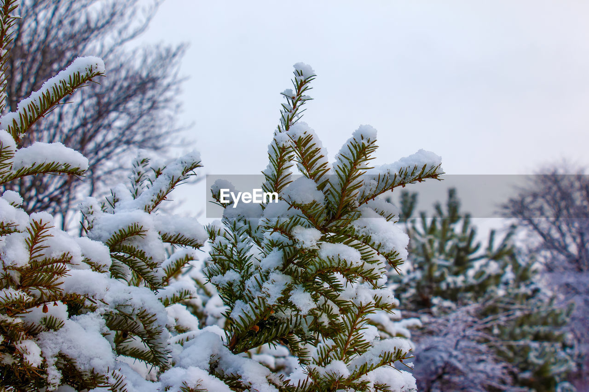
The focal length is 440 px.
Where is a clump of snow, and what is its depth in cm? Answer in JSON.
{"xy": [48, 156], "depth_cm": 54.2}
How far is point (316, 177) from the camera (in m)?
0.551
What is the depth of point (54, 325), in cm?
53.1
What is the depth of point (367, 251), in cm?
52.9
